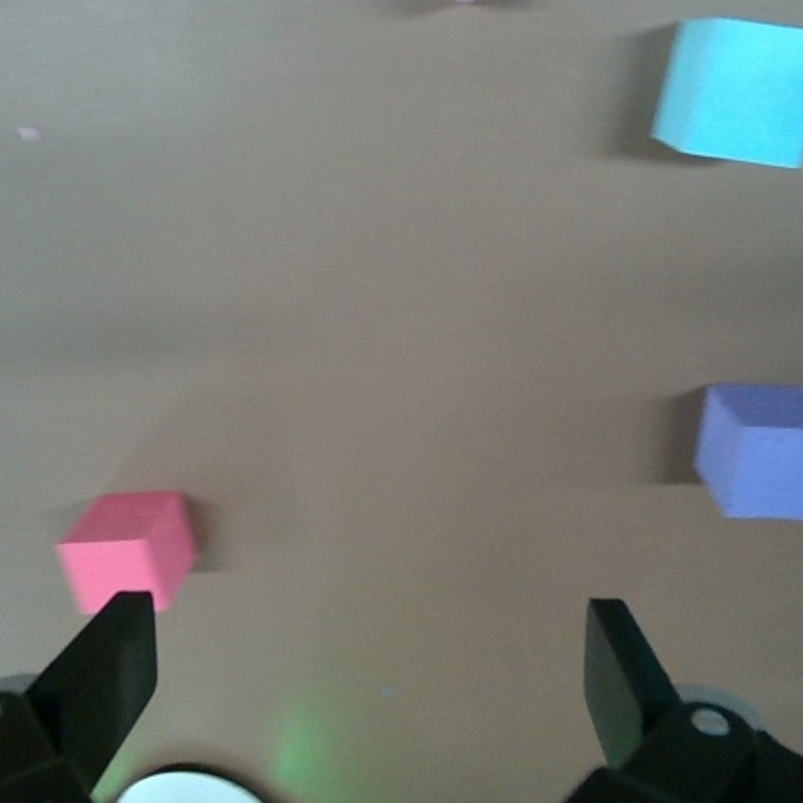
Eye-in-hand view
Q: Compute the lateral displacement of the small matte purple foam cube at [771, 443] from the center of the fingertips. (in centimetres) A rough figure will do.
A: 21 centimetres right, more or less.
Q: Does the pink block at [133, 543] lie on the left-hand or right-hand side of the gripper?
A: Left, no doubt.
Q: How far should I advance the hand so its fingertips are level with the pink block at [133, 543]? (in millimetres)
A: Close to 302 millimetres.
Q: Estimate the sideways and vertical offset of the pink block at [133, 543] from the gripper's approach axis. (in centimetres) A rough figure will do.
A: You'd move 17 centimetres left and 9 centimetres down.
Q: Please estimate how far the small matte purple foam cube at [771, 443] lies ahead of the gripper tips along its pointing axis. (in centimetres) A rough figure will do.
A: 26 centimetres or so.
